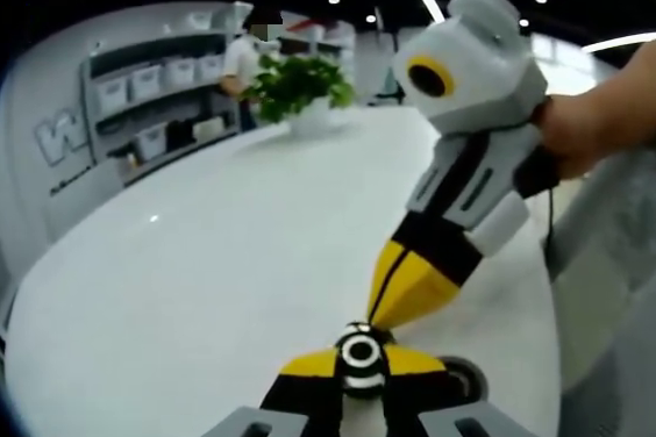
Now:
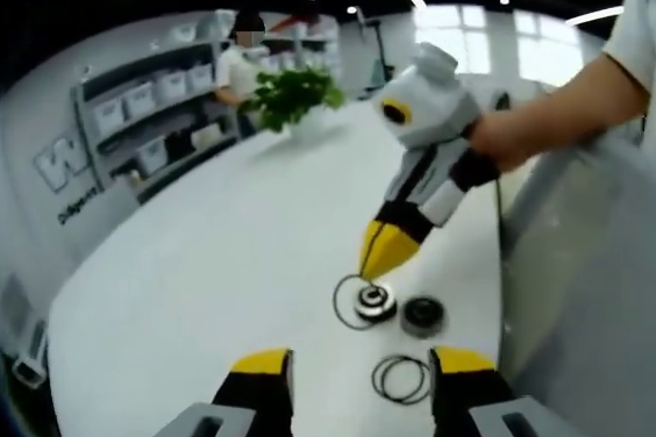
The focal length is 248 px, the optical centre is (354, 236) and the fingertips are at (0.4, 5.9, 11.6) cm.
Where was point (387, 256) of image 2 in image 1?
[411, 300]
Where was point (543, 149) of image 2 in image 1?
[617, 148]
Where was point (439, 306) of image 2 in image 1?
[476, 375]
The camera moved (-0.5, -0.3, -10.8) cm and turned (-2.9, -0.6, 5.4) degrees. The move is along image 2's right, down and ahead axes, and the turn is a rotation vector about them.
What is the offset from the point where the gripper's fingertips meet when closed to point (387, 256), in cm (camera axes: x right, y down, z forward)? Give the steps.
In image 1: (411, 300)
Lens distortion: small
Corrected for the turn = (411, 300) rotated by (2.9, 0.6, -5.4) degrees = (418, 281)
Disparity in x = 418 - 387 = 31 px
Pixels from centre = 418 - 354 = 64 px
Depth = (focal length × move right - pixels from centre × move ahead) / disparity = (248 × (-0.5) - 64 × (-10.8)) / 31 = (-124 - (-691.2)) / 31 = 567.2 / 31 = 18.3 cm
Right of the camera = (x - centre x) × depth / focal length = (387 - 354) × 18.3 / 248 = 2.4 cm
Down from the camera = (y - centre y) × depth / focal length = (256 - 236) × 18.3 / 248 = 1.5 cm
From the fingertips = (right, down, depth) - fingertips = (2.4, 1.5, 18.3) - (0.4, 5.9, 11.6) = (2.0, -4.4, 6.7) cm
Is that point where the fingertips would close? no
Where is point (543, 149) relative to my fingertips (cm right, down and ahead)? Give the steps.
In image 1: (617, 148)
Lens distortion: too large to triangulate
Depth ≈ 17.6 cm
Right of the camera ≈ 18.3 cm
Down from the camera ≈ -8.4 cm
From the fingertips = (right, down, depth) - fingertips = (18.3, -8.4, 17.6) - (0.4, 5.9, 11.6) = (17.9, -14.3, 6.0) cm
Is that point where the fingertips would close? no
